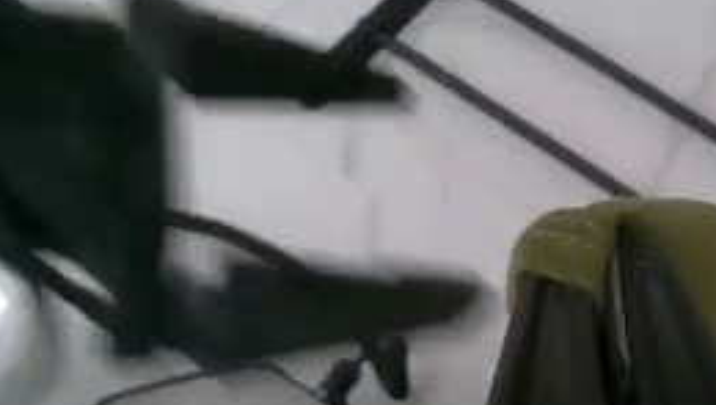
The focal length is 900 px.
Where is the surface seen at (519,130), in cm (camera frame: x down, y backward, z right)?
(-9.3, -115.4, 21.1)

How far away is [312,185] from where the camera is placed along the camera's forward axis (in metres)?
1.175

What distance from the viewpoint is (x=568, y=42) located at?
1199 millimetres

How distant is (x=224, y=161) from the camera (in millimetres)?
1216

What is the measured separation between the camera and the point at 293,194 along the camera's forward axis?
3.852 ft

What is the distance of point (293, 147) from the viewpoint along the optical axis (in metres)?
1.207

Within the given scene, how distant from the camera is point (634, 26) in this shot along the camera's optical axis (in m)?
1.203

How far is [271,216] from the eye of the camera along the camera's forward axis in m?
1.165

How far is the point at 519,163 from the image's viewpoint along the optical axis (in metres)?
1.136

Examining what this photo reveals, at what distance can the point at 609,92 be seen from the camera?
1.159 m
